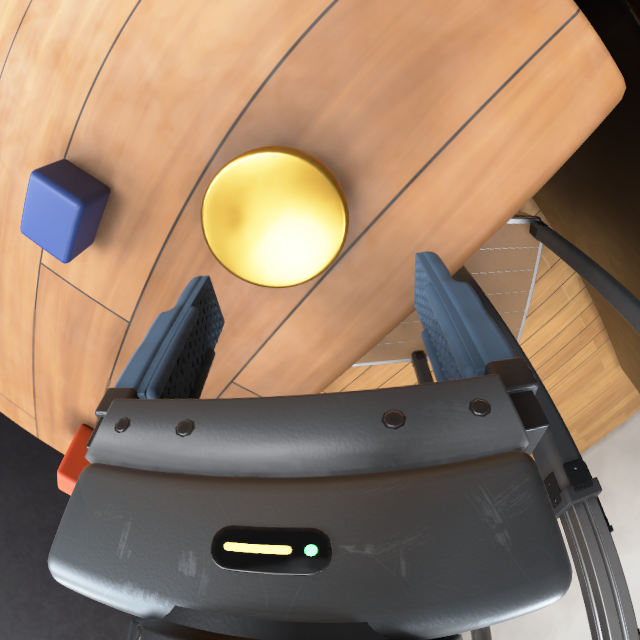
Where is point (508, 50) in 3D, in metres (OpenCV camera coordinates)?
(0.129, -0.185, 0.146)

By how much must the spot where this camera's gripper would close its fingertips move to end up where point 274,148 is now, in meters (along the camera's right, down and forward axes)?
(-0.022, -0.080, 0.012)

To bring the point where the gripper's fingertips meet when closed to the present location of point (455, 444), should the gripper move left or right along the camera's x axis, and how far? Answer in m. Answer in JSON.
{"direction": "right", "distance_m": 0.028}

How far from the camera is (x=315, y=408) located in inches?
2.57

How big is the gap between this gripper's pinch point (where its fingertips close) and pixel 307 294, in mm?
114

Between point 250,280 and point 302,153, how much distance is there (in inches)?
3.45

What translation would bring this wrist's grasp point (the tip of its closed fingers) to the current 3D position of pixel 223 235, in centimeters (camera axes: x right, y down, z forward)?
(-5.6, -3.7, 4.0)

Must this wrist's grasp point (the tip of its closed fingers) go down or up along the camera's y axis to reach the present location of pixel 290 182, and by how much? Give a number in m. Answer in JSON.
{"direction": "up", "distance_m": 0.063}

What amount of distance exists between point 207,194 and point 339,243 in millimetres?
85

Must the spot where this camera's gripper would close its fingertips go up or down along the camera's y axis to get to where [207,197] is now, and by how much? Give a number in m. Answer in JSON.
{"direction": "up", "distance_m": 0.058}

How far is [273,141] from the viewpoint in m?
0.197

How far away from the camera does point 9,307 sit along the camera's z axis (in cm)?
27.7

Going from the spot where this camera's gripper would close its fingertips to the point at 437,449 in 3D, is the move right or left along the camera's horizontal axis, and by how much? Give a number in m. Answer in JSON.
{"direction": "right", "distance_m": 0.024}

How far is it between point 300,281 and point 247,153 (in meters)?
0.087

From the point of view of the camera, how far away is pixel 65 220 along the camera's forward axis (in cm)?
17.8

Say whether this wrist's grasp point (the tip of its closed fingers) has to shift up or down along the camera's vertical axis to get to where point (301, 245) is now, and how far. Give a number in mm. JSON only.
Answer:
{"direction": "up", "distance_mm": 31}

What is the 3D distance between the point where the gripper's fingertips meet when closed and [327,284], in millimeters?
110

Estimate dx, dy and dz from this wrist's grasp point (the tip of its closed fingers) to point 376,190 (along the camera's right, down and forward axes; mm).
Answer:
(42, -76, 63)

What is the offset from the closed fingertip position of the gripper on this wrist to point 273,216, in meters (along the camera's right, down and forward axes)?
(-0.024, -0.046, 0.034)

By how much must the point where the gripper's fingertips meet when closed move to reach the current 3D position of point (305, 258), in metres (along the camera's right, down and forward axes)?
(-0.006, -0.024, 0.050)
